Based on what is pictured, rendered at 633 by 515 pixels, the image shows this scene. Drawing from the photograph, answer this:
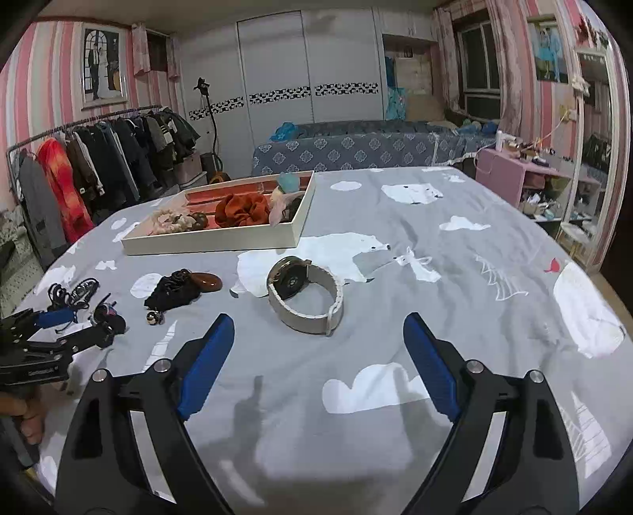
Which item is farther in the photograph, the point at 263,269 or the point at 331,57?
the point at 331,57

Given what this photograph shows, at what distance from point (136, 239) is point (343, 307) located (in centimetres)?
35.7

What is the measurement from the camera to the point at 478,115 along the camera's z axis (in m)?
2.310

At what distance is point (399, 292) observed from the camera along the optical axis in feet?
0.702

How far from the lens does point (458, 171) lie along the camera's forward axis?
497 mm

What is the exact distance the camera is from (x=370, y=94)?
2936mm

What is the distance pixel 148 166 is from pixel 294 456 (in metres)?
2.220

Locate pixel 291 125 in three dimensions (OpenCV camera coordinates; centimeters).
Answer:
(-31.7, -162.0, 283.2)

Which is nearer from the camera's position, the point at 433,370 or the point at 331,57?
the point at 433,370

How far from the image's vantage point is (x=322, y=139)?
147.6cm

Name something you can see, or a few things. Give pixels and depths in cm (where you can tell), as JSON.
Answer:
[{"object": "pink desk", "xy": [510, 174], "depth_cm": 116.3}, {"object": "brown clip", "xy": [208, 282], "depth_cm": 24.8}, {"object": "clothes rack", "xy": [99, 166]}, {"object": "beige-strapped watch", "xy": [305, 293], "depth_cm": 23.1}, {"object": "black scrunchie", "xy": [174, 293], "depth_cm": 22.9}]

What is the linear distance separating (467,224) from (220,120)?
3770 mm

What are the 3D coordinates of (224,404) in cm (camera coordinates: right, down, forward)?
(-6.4, 10.6, 13.8)

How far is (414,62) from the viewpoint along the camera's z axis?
2659 mm

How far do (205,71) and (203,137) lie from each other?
1.087 metres

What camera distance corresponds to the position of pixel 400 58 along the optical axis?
2.657 metres

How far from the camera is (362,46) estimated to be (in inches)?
98.51

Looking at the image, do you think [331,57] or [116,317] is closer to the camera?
[116,317]
